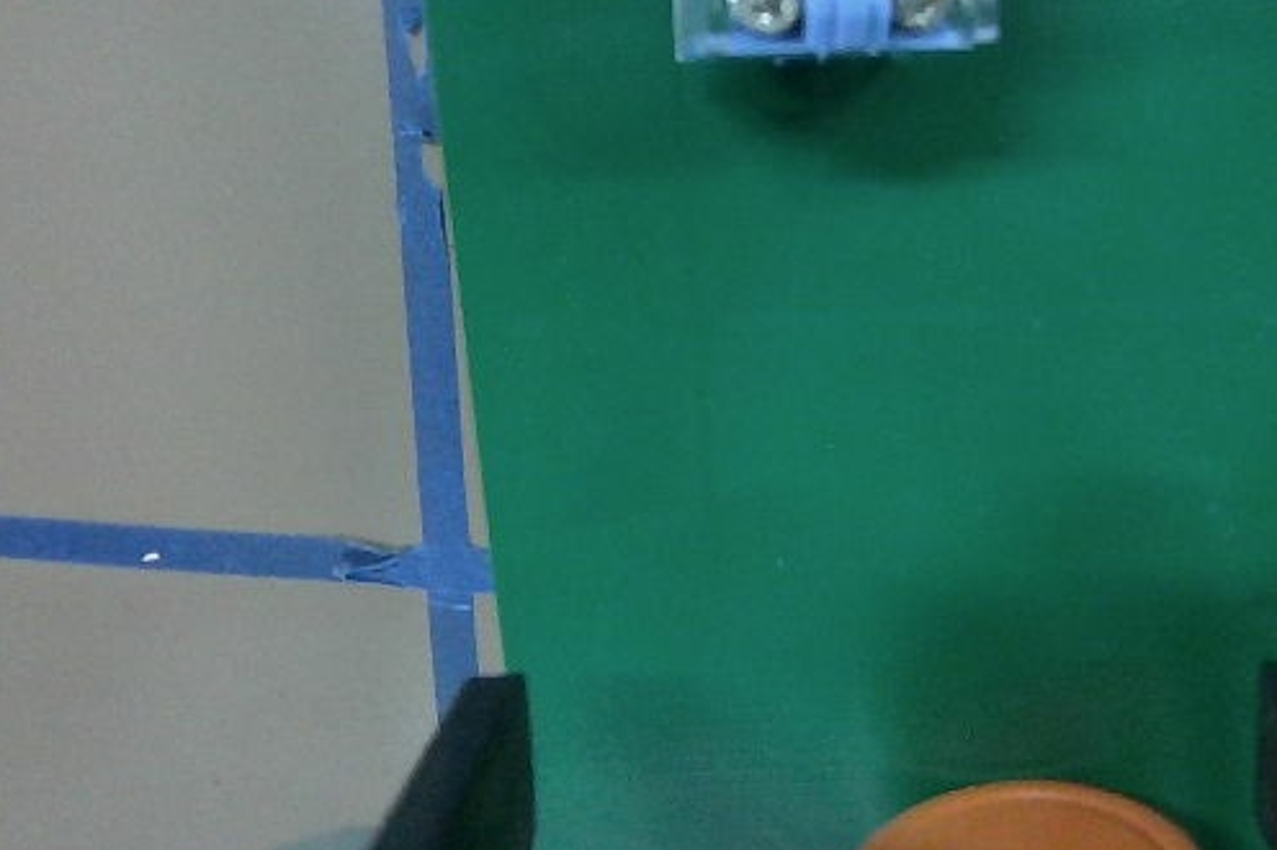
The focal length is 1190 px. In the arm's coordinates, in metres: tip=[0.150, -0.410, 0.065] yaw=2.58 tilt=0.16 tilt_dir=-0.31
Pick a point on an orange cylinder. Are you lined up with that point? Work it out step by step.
Orange cylinder: pixel (1010, 838)
Going straight down, the gripper lands at: (891, 689)
Offset right in the picture ≈ 0.016 m
Offset up in the picture ≈ -0.020 m
Picture right, in the arm's axes = (cos(yaw), sin(yaw)) = (cos(2.58), sin(2.58)) = (-0.846, 0.533)
Picture up, in the arm's axes = (-sin(yaw), cos(yaw)) = (-0.533, -0.846)
Move = offset right · picture right + offset up · picture up = 0.016 · (-0.846, 0.533) + (-0.020) · (-0.533, -0.846) = (-0.003, 0.025) m
Goal = tip + move = (0.150, -0.410) + (-0.003, 0.025) = (0.147, -0.385) m
Distance to move = √((-0.003)² + 0.025²) = 0.025 m
Lined up (within 0.02 m)? 0.025 ≥ 0.02, so no
